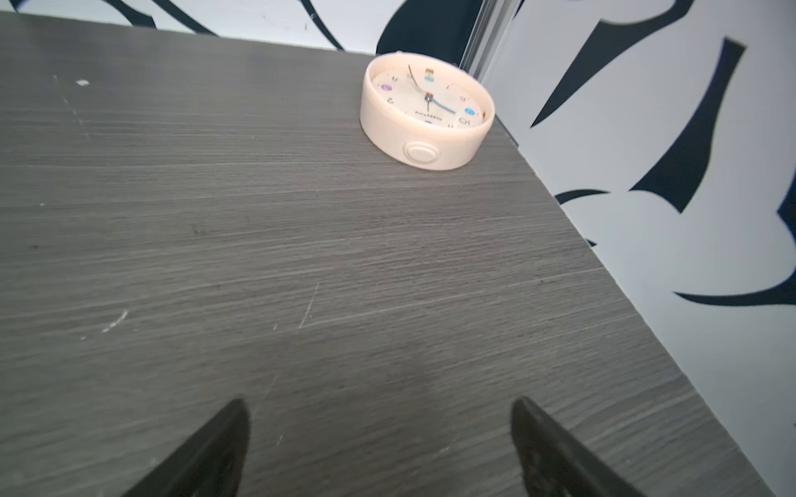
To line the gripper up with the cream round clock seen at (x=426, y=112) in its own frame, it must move 79 mm up.
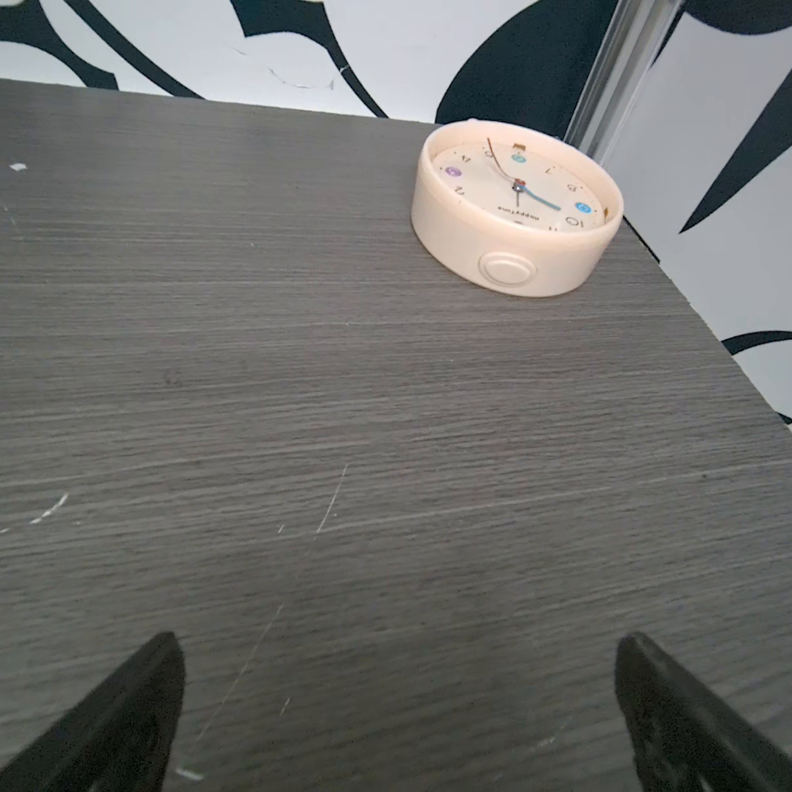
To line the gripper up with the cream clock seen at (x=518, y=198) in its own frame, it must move 69 mm up.
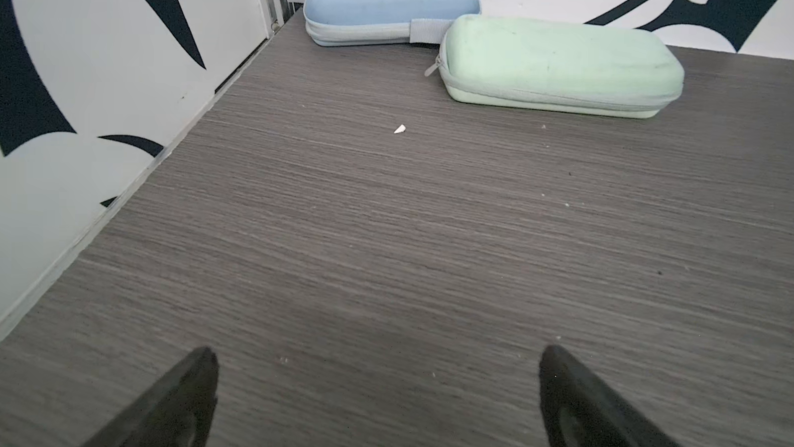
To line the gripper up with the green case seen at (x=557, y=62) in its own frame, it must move 50 mm up.
